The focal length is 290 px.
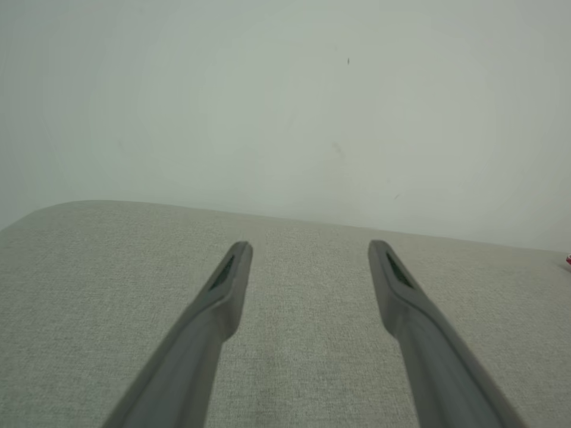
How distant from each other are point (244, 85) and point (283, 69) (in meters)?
0.070

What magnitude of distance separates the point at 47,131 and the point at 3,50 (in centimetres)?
13.0

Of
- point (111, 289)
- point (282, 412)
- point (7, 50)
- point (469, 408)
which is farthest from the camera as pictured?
point (7, 50)

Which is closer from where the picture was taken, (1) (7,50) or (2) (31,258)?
(2) (31,258)

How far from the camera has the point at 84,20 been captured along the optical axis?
0.432 m

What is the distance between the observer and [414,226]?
0.606 meters

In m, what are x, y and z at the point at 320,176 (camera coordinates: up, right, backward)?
(0.074, 0.066, -0.563)

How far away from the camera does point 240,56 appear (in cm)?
47.1

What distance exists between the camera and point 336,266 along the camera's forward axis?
32.5 centimetres

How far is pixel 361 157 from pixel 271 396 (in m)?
0.446

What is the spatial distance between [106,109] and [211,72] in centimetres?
18.7

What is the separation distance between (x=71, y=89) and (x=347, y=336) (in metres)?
0.551

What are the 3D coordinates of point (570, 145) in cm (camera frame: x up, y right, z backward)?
(14.1, 58.6, -55.5)

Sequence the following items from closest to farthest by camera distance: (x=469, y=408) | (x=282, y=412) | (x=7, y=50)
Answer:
(x=469, y=408), (x=282, y=412), (x=7, y=50)

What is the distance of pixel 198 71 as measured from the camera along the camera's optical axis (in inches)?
18.82

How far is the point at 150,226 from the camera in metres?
0.373

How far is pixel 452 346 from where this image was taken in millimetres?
61

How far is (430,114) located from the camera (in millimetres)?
518

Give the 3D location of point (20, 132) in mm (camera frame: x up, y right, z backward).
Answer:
(139, -449, -500)

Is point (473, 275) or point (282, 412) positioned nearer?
point (282, 412)

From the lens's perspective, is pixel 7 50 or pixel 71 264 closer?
pixel 71 264

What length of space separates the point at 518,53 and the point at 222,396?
2.210 feet

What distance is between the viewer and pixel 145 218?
392 millimetres
